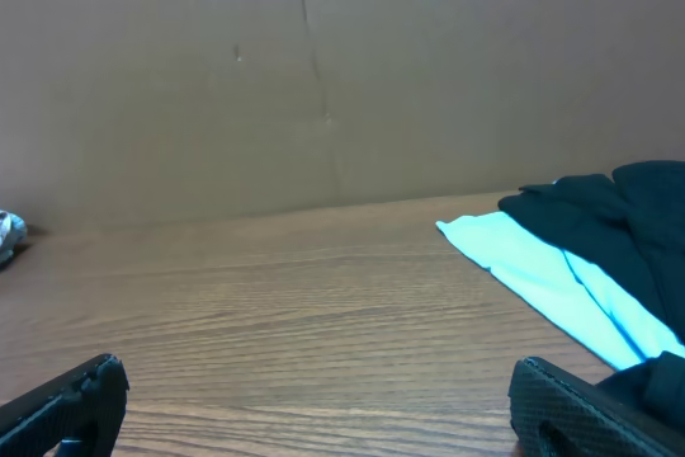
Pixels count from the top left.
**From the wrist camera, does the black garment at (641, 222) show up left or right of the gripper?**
It's right for the black garment at (641, 222).

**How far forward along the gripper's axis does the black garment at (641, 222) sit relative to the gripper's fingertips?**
I'd say 293 mm.

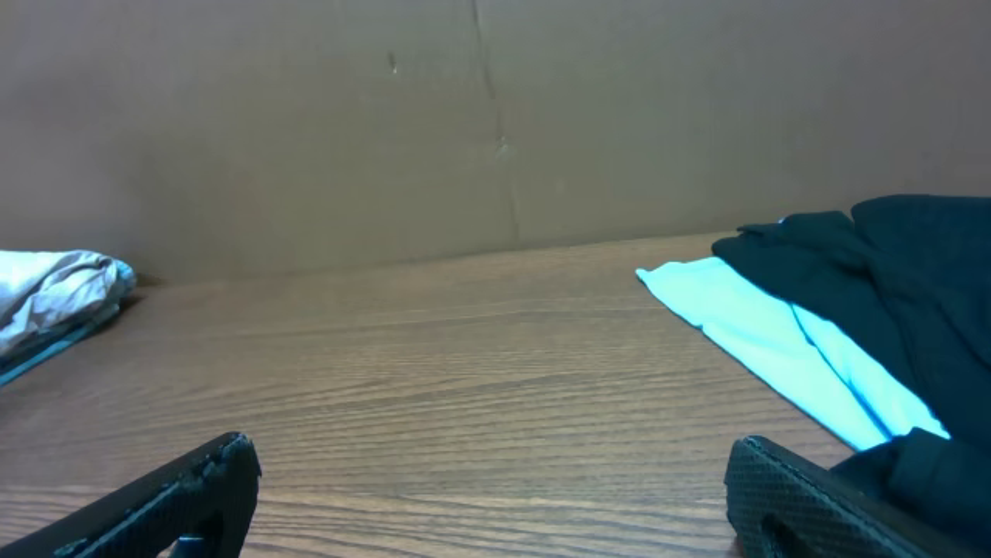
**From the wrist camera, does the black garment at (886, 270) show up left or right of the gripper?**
It's right for the black garment at (886, 270).

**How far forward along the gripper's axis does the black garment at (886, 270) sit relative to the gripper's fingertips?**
I'd say 293 mm.

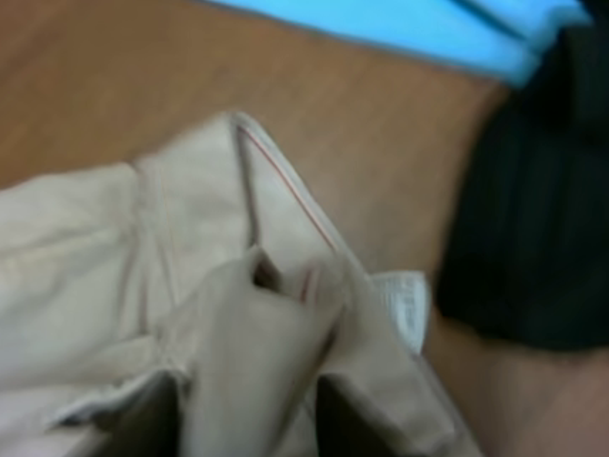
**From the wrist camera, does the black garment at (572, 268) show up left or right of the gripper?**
It's right for the black garment at (572, 268).

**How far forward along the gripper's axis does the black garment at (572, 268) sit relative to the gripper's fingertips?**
I'd say 78 mm.

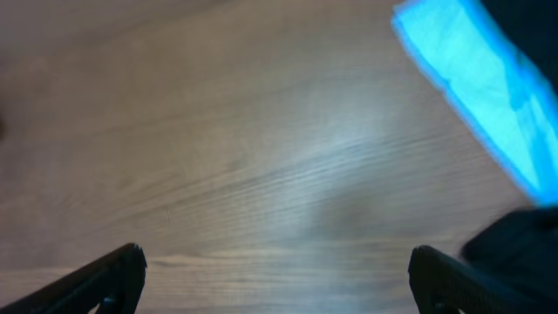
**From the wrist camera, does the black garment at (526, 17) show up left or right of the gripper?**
It's right for the black garment at (526, 17).

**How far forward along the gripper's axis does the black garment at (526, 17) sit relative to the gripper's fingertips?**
I'd say 291 mm.

